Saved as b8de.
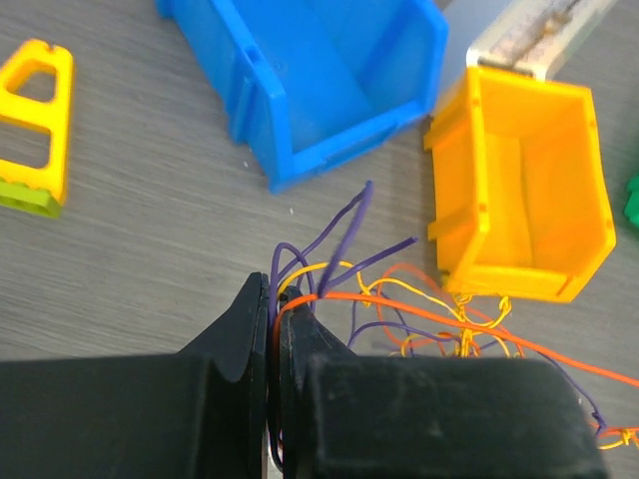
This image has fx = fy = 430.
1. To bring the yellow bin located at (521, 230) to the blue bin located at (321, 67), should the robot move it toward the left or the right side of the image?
left
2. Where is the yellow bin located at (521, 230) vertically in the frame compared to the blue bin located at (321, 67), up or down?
down
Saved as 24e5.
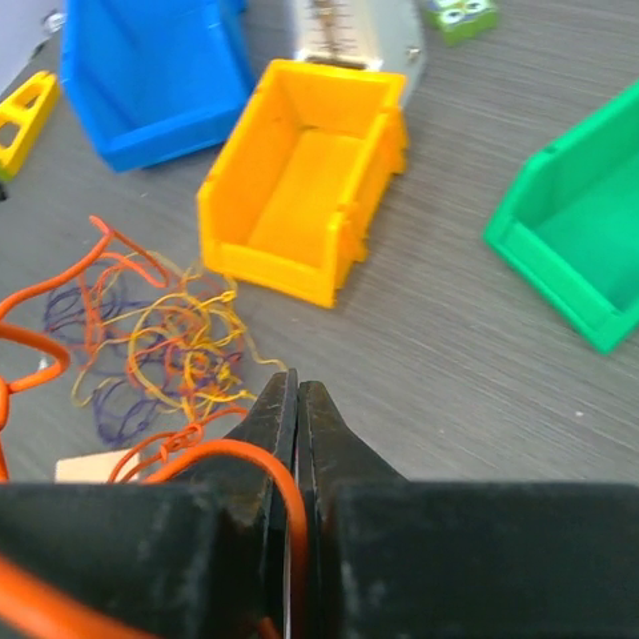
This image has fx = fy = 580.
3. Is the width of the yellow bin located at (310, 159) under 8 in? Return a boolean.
true
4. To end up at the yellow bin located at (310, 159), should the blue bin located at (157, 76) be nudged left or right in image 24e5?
right
